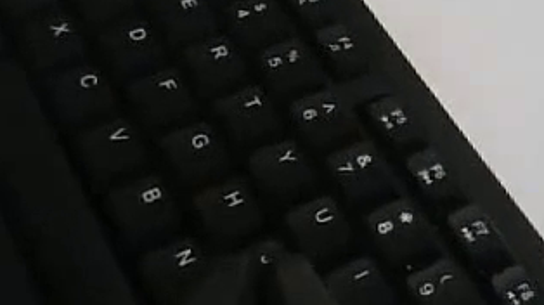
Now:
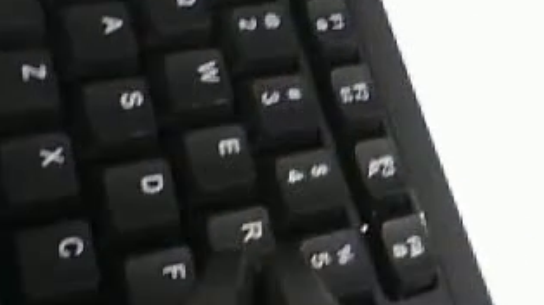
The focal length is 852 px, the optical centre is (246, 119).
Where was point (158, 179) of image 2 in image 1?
[140, 32]
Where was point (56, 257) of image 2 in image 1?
[79, 90]
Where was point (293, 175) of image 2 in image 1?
[241, 15]
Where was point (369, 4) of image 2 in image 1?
out of view
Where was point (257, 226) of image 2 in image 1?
[221, 50]
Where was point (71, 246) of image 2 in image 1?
[88, 82]
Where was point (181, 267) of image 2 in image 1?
[171, 84]
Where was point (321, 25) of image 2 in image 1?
out of view
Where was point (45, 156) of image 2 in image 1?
[55, 31]
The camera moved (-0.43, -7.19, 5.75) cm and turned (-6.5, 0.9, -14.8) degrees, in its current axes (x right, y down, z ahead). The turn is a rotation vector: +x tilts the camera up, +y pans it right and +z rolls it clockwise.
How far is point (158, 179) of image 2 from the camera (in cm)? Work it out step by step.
Same point in image 1: (140, 32)
Lens distortion: small
With the camera's turn undone = (140, 32) rotated by (6.5, -0.9, 14.8) degrees = (163, -93)
Parallax in y = -93 - 179 = -272 px
Pixels from centre = -93 - 119 = -212 px
Depth = (focal length * move down - pixels from centre * move ahead) / parallax = (852 * (-7.19) - (-212) * 5.75) / (-272) = (-6125.88 - (-1219)) / (-272) = -4906.88 / (-272) = 18.0 cm
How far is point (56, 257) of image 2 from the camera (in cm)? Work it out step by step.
Same point in image 1: (79, 90)
Lens distortion: small
With the camera's turn undone = (79, 90) rotated by (6.5, -0.9, 14.8) degrees = (89, -51)
Parallax in y = -51 - 257 = -308 px
Pixels from centre = -51 - 119 = -170 px
Depth = (focal length * move down - pixels from centre * move ahead) / parallax = (852 * (-7.19) - (-170) * 5.75) / (-308) = (-6125.88 - (-977.5)) / (-308) = -5148.38 / (-308) = 16.7 cm
